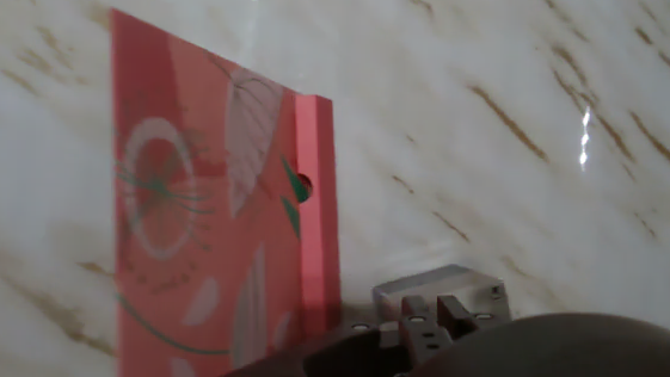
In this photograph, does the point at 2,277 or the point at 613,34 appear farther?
the point at 613,34

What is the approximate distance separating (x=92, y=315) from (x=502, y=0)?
0.40m

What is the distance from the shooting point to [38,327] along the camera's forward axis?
0.39 m

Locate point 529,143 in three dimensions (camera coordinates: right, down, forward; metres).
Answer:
(0.160, -0.037, 0.444)

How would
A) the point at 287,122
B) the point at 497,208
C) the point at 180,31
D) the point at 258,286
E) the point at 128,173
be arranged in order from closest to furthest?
1. the point at 128,173
2. the point at 258,286
3. the point at 287,122
4. the point at 180,31
5. the point at 497,208

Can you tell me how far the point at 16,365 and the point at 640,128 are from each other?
1.709ft

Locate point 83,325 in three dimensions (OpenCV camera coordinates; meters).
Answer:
(-0.182, 0.099, 0.394)

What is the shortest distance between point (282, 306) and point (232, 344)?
70 mm

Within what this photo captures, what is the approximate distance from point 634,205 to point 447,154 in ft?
0.55

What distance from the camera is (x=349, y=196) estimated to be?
0.42m

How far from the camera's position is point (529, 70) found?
0.45m

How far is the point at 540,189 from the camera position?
1.457 ft

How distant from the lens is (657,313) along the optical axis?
454mm

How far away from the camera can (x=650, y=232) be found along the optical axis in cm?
45.6

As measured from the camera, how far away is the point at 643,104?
0.46m

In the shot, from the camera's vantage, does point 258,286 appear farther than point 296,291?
No

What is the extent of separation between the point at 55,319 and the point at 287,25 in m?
0.28

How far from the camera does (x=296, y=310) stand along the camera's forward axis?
0.38 meters

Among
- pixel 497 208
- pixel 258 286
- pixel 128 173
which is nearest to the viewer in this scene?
pixel 128 173

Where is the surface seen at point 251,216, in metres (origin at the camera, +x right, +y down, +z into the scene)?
(-0.049, 0.016, 0.317)

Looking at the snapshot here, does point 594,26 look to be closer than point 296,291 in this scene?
No

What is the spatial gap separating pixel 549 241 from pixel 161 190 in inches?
12.99

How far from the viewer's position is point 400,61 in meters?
0.43
